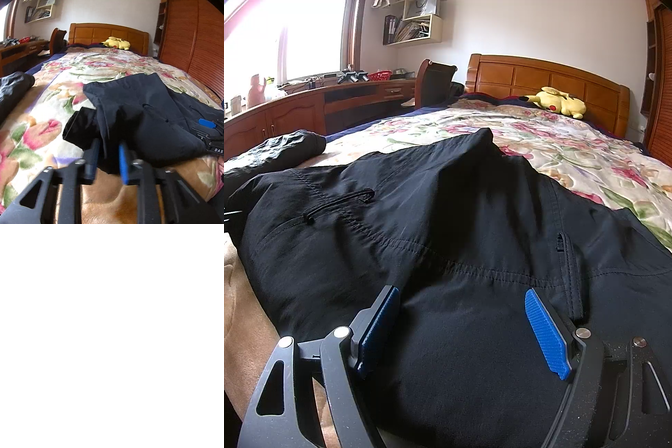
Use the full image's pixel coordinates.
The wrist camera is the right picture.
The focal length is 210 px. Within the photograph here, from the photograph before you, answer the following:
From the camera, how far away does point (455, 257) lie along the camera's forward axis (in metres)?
0.160

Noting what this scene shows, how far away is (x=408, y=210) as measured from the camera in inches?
7.30

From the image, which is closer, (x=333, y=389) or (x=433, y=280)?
(x=333, y=389)

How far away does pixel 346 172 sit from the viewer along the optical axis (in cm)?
25.9

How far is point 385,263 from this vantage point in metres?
0.154

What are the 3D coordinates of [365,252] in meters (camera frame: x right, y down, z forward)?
(-0.067, 0.022, 0.162)

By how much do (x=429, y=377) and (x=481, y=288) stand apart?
0.071 m

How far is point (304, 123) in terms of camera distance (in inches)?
34.57

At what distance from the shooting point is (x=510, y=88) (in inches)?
56.27

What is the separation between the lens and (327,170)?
0.262 metres

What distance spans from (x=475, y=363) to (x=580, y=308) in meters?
0.081

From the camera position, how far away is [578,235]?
0.173 m

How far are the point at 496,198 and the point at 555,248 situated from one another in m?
0.076

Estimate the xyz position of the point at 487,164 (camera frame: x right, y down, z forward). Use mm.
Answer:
(44, -69, 235)

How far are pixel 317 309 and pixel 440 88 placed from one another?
5.067ft

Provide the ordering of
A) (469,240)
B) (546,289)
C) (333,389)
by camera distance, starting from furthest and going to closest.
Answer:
(469,240)
(546,289)
(333,389)

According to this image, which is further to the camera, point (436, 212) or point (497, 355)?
point (436, 212)

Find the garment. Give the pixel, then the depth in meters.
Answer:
[464, 206], 0.195 meters
